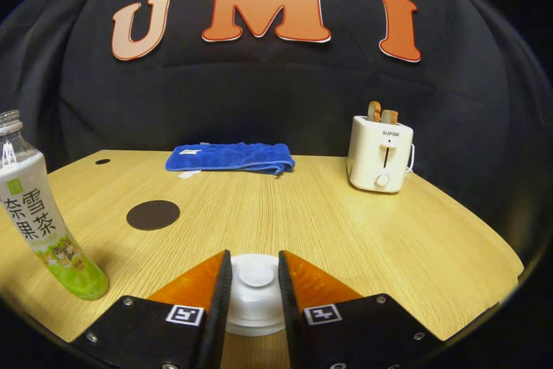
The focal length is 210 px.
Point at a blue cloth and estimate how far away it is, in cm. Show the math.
Location: (248, 157)
Opposite edges: (169, 157), (293, 159)
Size in the image = √((293 - 169)² + (159 - 157)²) = 124 px
Real size ≈ 34.6 cm
Depth = focal length × real size / size in the image = 210 × 34.6 / 124 = 58.6 cm
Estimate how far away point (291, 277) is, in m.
0.105
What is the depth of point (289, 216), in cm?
32.4
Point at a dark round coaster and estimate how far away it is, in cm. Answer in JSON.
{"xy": [154, 214], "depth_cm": 31.0}
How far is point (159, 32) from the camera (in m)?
0.514
